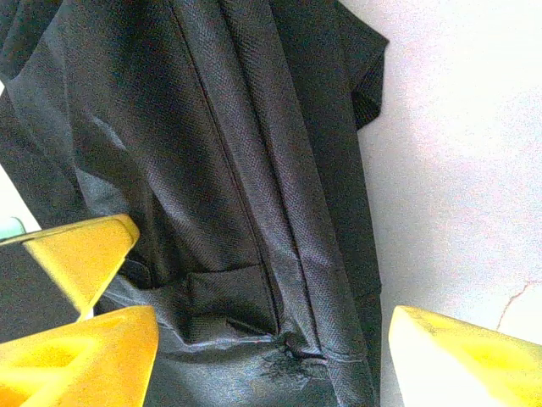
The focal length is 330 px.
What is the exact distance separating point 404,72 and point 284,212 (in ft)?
0.318

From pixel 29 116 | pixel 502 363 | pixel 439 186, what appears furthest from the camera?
pixel 29 116

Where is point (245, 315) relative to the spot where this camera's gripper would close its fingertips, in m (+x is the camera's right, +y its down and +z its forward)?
(-0.014, 0.025, 0.081)

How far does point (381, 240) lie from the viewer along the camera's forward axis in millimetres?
187

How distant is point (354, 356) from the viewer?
13.0 cm

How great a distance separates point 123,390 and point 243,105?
0.310 ft

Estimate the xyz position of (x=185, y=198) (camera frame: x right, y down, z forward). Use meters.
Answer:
(-0.039, -0.002, 0.156)

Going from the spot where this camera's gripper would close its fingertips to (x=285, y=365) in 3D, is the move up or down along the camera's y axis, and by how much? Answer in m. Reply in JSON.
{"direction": "down", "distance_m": 0.049}

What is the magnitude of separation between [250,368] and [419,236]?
0.390ft

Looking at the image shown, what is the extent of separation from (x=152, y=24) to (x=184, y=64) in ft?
0.067

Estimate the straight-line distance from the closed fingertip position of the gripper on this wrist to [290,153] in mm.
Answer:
58

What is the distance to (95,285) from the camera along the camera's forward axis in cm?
13.6

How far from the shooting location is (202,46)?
0.397ft

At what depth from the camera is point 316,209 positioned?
0.122 m

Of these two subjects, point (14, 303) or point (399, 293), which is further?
point (399, 293)

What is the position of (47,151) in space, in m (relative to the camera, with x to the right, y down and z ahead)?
(-0.154, -0.036, 0.229)

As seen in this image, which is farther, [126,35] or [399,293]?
[399,293]

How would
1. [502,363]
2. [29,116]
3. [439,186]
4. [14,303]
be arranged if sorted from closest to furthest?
[502,363]
[14,303]
[439,186]
[29,116]

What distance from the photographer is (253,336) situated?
17.2 centimetres

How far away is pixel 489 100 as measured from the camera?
145mm

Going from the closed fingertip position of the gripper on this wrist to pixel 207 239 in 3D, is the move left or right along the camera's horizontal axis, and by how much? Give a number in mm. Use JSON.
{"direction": "left", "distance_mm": 32}

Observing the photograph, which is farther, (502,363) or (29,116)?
(29,116)

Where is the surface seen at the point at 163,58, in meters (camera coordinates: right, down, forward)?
(-0.045, -0.062, 0.140)

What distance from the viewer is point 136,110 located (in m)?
0.141

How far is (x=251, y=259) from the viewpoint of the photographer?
166 mm

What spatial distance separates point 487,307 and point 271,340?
109 millimetres

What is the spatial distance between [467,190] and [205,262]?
0.133m
